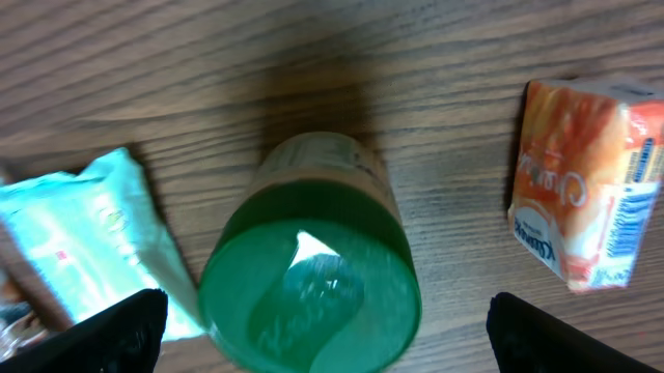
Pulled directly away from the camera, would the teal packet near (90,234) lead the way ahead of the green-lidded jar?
yes
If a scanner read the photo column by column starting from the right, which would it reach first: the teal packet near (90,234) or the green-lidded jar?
the green-lidded jar
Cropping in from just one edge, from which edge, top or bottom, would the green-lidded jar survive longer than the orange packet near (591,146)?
top
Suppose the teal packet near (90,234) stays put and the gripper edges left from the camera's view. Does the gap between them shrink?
yes
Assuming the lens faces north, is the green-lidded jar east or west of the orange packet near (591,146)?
west
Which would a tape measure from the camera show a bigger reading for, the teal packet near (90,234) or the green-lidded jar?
the teal packet
